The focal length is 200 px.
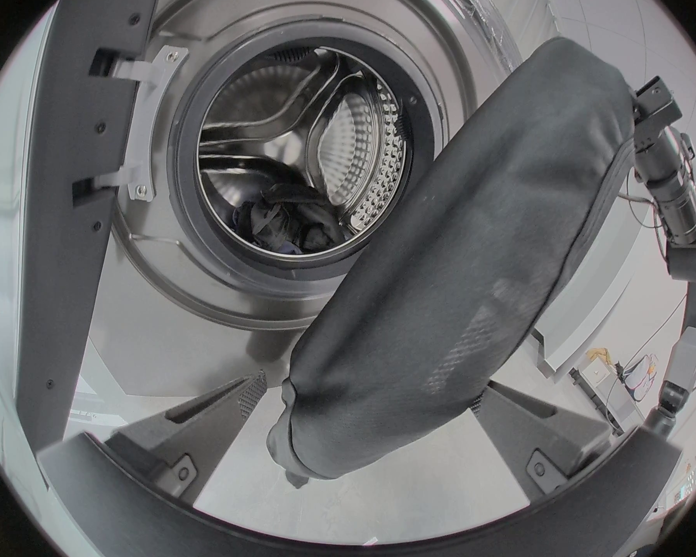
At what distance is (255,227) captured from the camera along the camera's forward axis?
1.084ft

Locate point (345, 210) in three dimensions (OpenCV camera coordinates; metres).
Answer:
(-0.008, -0.192, 0.553)

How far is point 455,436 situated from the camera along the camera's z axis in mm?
480

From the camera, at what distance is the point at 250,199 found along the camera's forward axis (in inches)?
16.18

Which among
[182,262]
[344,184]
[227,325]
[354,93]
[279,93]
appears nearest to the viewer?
[182,262]

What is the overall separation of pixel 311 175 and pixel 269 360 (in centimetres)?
41.2

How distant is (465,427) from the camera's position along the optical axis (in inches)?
20.50

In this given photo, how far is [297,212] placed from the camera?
1.161ft

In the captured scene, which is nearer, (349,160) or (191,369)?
(191,369)

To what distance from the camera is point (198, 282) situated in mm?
196

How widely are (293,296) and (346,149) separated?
1.304 ft

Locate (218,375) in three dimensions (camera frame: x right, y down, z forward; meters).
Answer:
(-0.232, 0.174, 0.305)

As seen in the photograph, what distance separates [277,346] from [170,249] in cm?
22.5

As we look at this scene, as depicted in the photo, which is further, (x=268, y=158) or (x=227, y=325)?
(x=268, y=158)

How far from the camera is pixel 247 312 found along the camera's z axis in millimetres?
255

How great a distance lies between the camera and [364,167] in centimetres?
49.7

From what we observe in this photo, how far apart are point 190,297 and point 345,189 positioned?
45.8 centimetres
